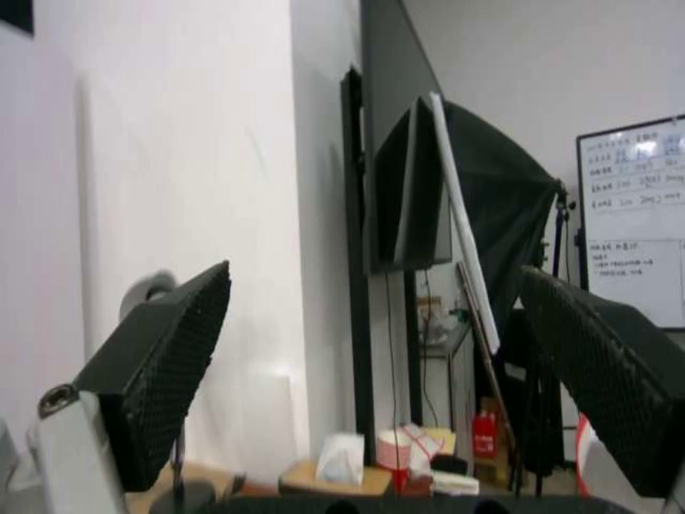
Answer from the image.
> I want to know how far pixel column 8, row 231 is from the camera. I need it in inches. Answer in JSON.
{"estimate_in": 40.9}
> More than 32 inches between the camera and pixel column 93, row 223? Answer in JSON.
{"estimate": true}
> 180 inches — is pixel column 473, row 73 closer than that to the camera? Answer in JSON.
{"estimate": true}
